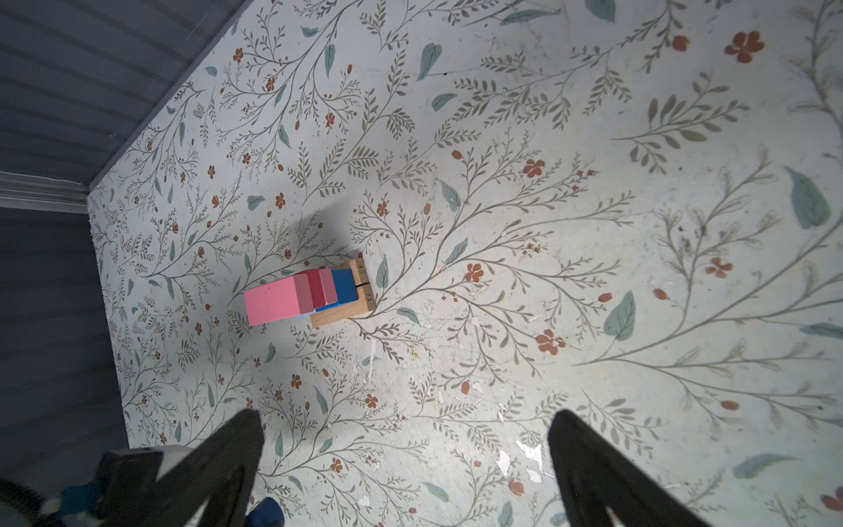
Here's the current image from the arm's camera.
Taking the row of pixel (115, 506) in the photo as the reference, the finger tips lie above it.
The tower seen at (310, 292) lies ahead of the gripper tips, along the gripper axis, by 13.8 cm.
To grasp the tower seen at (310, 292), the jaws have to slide left.
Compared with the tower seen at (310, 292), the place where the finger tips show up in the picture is lower.
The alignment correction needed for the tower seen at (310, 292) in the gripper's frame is 7.4 cm to the left and 4.2 cm down.
